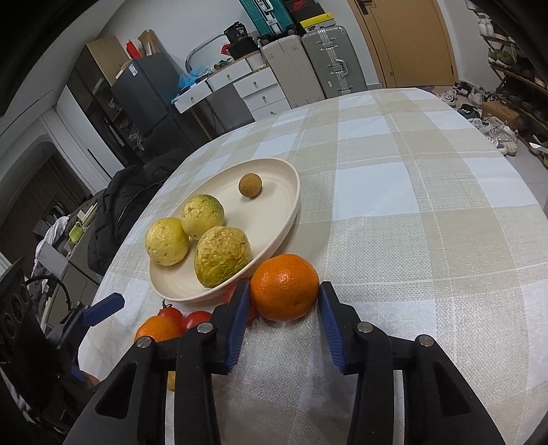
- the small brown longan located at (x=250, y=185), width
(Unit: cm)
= 2.8
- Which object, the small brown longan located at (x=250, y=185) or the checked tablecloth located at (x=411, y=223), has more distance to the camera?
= small brown longan
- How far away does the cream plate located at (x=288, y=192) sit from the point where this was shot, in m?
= 0.218
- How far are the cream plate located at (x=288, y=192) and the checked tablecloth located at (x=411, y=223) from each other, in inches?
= 5.0
